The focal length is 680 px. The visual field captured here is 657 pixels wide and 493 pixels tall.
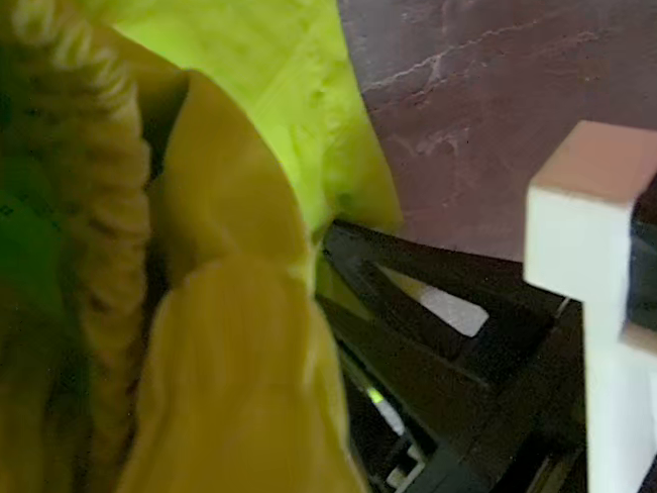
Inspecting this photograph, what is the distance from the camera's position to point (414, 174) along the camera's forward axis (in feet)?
0.948

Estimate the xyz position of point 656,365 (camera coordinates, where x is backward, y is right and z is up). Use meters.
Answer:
(-0.169, 0.064, -0.021)

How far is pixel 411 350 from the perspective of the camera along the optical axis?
228mm

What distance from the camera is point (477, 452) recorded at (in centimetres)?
20.7

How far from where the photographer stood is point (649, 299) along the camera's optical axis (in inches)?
6.38

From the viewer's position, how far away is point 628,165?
161mm

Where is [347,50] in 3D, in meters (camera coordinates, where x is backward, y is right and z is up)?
(-0.254, 0.005, 0.068)

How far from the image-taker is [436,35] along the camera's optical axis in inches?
10.70

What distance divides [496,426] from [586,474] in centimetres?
2.2

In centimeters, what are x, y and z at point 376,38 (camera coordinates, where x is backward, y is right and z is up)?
(-25.9, 1.6, 7.3)

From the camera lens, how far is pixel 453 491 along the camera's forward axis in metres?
0.214

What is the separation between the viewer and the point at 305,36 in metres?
0.232

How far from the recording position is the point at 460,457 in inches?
8.14
